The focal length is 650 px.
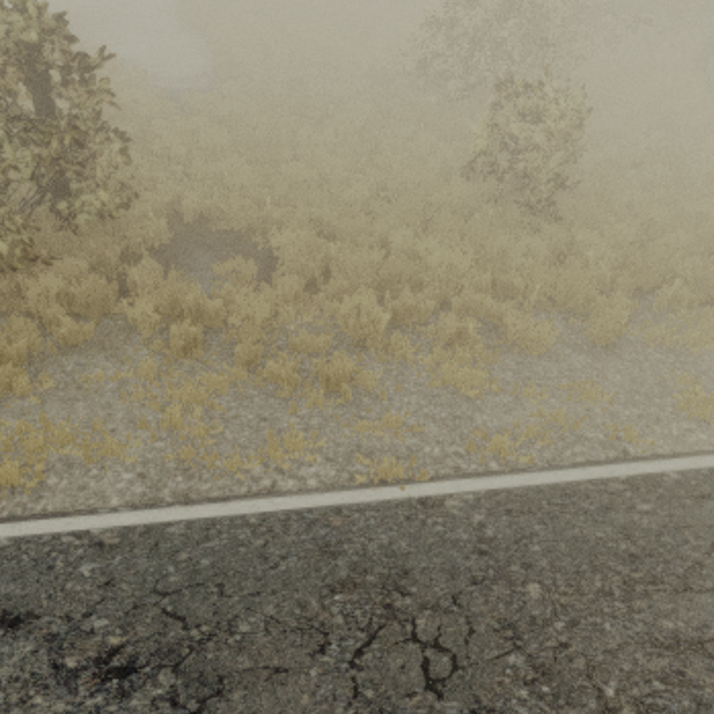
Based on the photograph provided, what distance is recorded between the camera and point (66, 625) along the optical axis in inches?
161

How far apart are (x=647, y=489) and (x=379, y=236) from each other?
238 inches

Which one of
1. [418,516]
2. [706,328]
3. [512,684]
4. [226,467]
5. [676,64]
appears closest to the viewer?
[512,684]

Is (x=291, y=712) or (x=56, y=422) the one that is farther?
(x=56, y=422)

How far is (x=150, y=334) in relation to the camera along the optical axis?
760 cm

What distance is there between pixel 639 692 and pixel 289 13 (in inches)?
1103

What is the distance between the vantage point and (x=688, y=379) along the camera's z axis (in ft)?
25.5

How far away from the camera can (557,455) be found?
6487 mm

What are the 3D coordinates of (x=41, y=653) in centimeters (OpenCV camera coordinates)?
(-207, 194, 387)

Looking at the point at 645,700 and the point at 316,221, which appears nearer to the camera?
the point at 645,700

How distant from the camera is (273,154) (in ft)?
41.4

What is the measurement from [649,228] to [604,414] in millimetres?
5329

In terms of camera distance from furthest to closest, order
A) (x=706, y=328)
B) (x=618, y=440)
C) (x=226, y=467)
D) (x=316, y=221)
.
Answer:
(x=316, y=221), (x=706, y=328), (x=618, y=440), (x=226, y=467)

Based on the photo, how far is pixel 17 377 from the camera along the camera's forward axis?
258 inches

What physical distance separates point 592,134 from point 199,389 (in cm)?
1266

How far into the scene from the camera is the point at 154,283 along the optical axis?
8802 millimetres

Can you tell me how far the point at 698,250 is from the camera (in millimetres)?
11101

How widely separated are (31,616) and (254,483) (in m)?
2.16

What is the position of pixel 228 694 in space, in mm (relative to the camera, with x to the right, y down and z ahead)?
(-808, 2120, 3785)

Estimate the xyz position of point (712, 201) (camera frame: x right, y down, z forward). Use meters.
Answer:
(5.96, -2.50, 12.33)

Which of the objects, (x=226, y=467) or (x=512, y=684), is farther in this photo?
(x=226, y=467)

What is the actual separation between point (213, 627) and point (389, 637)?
121cm

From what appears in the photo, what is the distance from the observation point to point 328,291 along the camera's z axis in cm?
868
